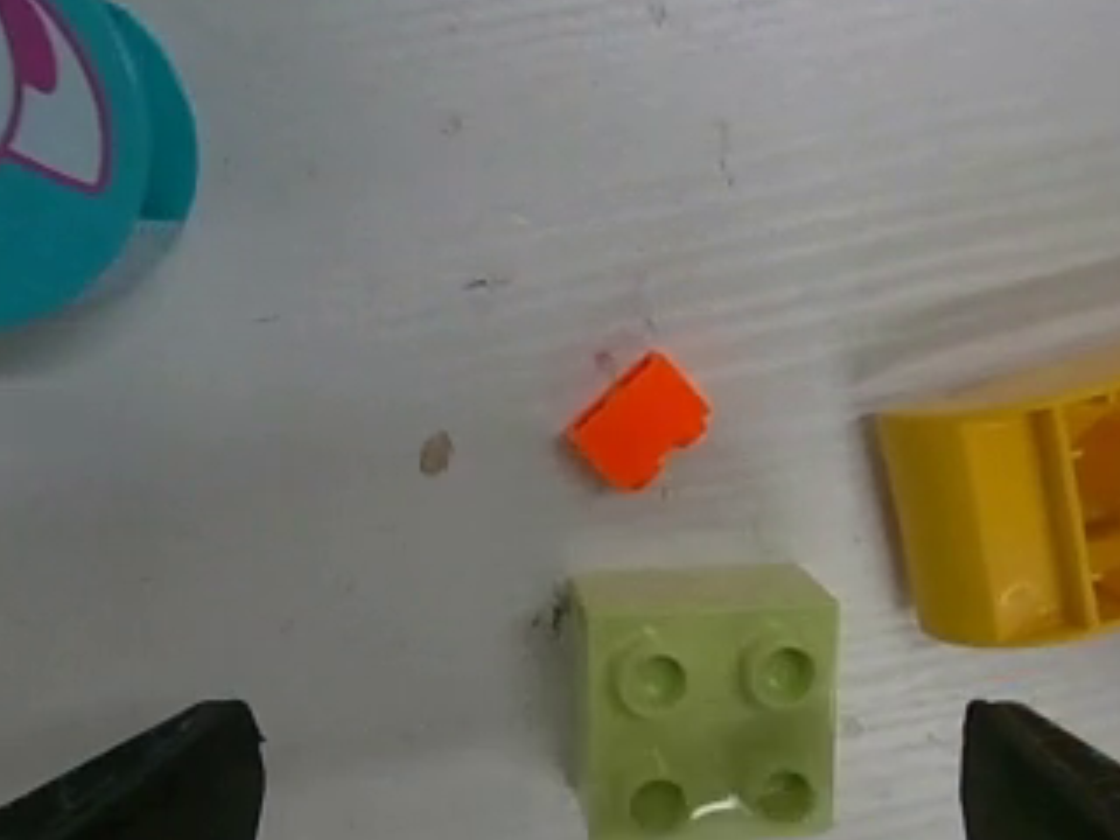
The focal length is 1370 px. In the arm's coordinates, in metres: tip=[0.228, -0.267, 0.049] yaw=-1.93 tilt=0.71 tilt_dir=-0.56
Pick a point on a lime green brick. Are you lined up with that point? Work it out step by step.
Lime green brick: pixel (708, 666)
Spot straight below the gripper: (580, 688)
Gap right in the picture: about 0.016 m
Gap up in the picture: about 0.002 m
Picture right, in the arm's axes = (cos(yaw), sin(yaw)) = (cos(-1.93), sin(-1.93)) = (-0.352, -0.936)
Picture up, in the arm's axes = (-sin(yaw), cos(yaw)) = (0.936, -0.352)
Move = gap right * picture right + gap up * picture up = 0.016 * (-0.352, -0.936) + 0.002 * (0.936, -0.352) = (-0.004, -0.016) m
New position = tip + move = (0.228, -0.267) + (-0.004, -0.016) = (0.224, -0.283) m
Length of the move = sqrt((-0.004)^2 + (-0.016)^2) = 0.016 m
Lined up (within 0.02 m)? 0.016 < 0.02, so yes
